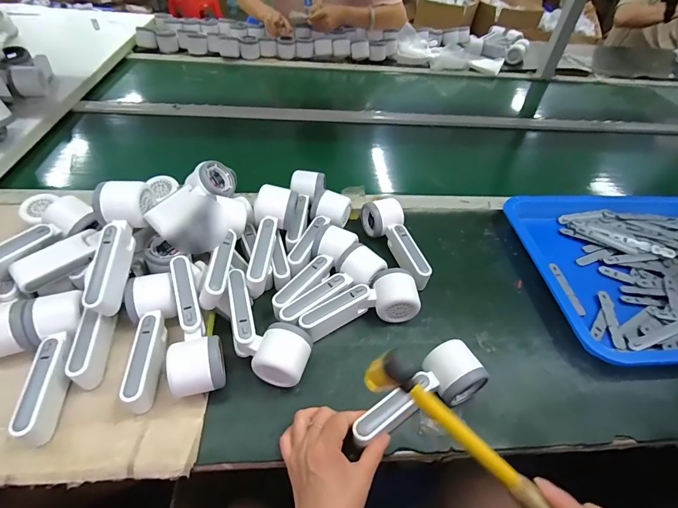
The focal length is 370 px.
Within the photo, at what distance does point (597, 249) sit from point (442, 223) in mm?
257

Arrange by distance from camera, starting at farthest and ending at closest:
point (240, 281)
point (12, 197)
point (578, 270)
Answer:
point (12, 197)
point (578, 270)
point (240, 281)

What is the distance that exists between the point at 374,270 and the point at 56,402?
1.281 feet

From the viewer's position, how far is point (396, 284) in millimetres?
484

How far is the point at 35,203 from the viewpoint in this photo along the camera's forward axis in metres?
0.547

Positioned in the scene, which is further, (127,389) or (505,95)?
(505,95)

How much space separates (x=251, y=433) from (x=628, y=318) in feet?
1.750

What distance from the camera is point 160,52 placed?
3.847 ft

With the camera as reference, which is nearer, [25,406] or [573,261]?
[25,406]

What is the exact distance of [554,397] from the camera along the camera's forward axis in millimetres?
444

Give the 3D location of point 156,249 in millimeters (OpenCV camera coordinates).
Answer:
(-249, -6, 504)

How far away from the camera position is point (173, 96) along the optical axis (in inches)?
50.96

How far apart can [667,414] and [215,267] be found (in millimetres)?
572

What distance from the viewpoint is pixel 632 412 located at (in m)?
0.452

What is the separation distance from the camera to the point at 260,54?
1.175 meters

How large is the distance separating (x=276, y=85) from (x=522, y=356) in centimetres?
122.9

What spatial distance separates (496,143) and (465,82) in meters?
0.233

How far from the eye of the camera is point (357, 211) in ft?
2.139

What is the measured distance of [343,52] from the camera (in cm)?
121.8

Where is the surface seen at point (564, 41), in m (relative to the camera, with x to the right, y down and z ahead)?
(0.686, -0.646, 1.122)

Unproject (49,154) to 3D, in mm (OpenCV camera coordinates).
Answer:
(-642, -222, 821)

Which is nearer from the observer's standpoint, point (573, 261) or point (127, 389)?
point (127, 389)

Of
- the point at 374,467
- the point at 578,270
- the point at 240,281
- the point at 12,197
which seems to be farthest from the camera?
the point at 12,197
